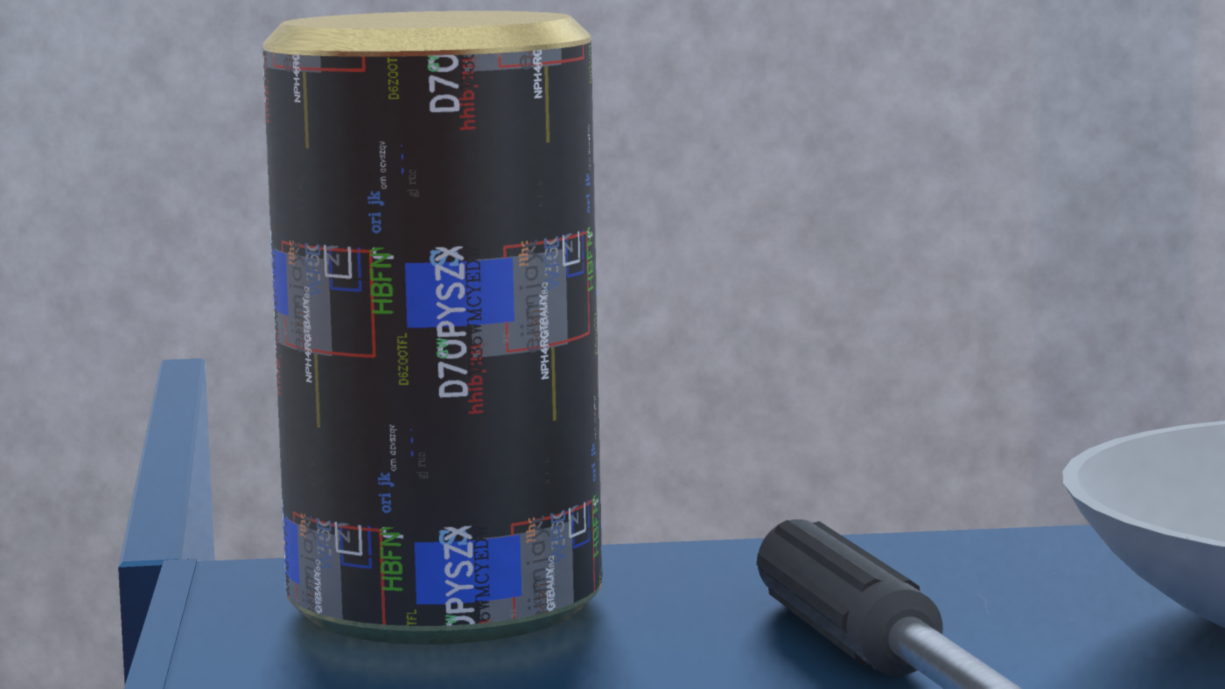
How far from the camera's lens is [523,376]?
20.15 inches

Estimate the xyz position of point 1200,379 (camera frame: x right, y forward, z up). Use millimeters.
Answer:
(899, 3994, -53)

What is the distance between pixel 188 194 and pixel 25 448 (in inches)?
20.76

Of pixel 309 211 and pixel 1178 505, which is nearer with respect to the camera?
pixel 309 211

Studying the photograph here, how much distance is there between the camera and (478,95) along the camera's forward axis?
498 mm

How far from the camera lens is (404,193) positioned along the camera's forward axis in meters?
0.500

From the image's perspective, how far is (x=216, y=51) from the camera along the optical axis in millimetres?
4187

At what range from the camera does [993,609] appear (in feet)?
1.760

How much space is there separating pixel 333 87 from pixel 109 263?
3.865 meters

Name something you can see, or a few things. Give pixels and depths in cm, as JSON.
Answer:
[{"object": "can", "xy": [435, 321], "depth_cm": 50.4}]

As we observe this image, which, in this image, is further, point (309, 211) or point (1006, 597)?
point (1006, 597)

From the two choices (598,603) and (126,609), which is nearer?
(598,603)

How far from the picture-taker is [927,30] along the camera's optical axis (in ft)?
13.038

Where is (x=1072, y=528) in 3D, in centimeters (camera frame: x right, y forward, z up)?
(10.6, 60.0, -4.2)

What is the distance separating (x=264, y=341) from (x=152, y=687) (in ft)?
12.462

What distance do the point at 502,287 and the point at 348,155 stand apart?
0.039 m

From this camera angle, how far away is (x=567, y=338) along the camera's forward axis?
0.519 m

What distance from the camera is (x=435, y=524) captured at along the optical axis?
0.511 metres
